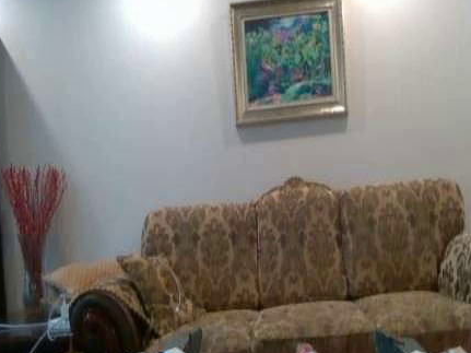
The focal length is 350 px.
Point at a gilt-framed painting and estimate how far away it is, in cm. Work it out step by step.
Position in the image: (286, 38)
Edges: (234, 61), (343, 55)
Apparent size = √((343 - 234)² + (61 - 55)²) = 109 px
Actual size ≈ 78.1 cm
Distance = focal length × actual size / apparent size = 350 × 78.1 / 109 = 250.8 cm
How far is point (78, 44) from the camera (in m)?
2.611
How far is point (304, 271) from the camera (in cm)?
218.3
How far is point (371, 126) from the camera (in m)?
2.534
